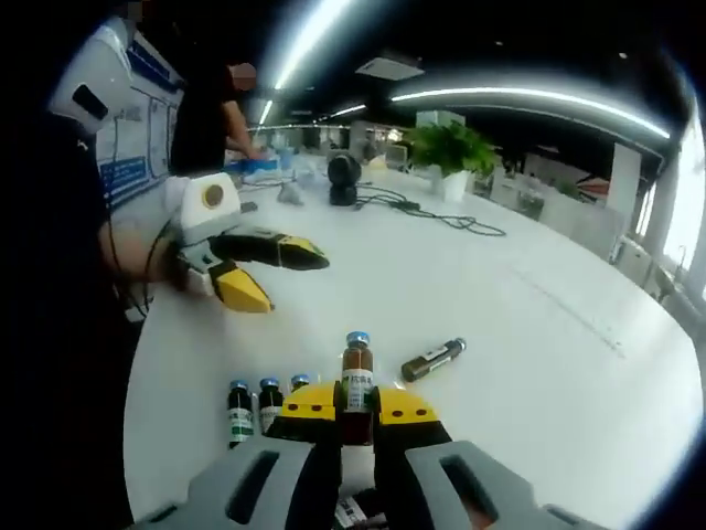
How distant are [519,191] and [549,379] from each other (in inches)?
165.50

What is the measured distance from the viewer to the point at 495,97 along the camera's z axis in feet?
8.59

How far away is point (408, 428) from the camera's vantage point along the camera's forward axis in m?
0.07

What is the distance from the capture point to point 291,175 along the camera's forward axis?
1038mm

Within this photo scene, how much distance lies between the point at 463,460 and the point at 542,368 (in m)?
0.21

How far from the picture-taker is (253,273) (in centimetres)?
30.1

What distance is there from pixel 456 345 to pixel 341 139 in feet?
18.08

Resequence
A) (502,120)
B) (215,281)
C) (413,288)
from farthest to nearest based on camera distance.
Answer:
(502,120) > (413,288) > (215,281)

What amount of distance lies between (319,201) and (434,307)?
49.8 centimetres

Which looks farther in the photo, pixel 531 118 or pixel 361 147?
pixel 361 147

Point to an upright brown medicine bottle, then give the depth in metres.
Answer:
(355, 375), 0.105 metres

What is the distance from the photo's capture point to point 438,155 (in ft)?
2.30

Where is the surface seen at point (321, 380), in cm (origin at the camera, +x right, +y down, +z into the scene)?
(-3.6, 8.9, 17.4)

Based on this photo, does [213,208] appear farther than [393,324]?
No

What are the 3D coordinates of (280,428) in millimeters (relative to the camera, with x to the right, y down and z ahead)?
(-30, 55, 65)

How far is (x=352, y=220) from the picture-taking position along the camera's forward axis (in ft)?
1.68

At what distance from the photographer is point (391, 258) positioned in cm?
36.3

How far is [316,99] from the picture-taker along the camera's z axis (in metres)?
4.02
